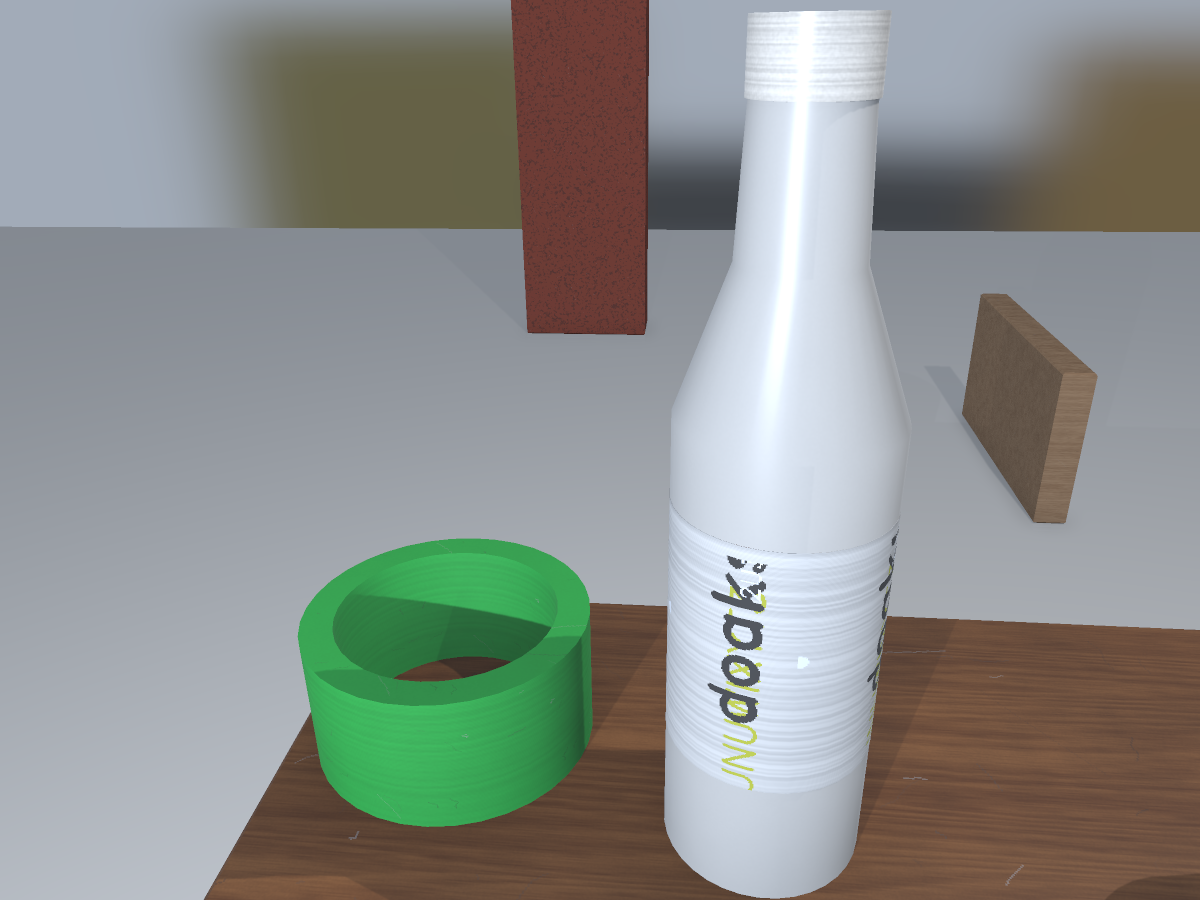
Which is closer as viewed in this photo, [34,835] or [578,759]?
[578,759]

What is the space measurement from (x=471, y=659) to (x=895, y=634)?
173mm

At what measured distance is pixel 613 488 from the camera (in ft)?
6.65

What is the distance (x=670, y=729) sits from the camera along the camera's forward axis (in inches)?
10.64

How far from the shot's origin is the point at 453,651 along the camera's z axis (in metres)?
0.37

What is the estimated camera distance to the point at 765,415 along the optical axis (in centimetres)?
21.1

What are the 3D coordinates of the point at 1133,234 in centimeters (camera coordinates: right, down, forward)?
(247.3, -99.9, 430.3)

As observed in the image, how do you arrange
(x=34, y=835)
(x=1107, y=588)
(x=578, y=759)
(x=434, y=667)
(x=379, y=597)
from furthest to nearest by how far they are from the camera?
(x=1107, y=588) > (x=34, y=835) > (x=434, y=667) > (x=379, y=597) > (x=578, y=759)

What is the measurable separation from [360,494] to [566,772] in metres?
1.78

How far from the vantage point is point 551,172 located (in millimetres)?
2837

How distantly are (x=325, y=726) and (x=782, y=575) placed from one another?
0.16 meters

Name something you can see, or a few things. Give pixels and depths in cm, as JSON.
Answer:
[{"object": "bottle", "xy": [786, 481], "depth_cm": 21.2}]

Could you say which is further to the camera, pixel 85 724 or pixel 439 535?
pixel 439 535

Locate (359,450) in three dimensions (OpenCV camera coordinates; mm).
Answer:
(-578, 1, 2232)

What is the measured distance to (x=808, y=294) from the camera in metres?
0.21

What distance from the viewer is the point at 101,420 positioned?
243.0cm

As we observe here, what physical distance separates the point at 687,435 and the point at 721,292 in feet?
0.12

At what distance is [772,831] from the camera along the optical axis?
25.6 cm
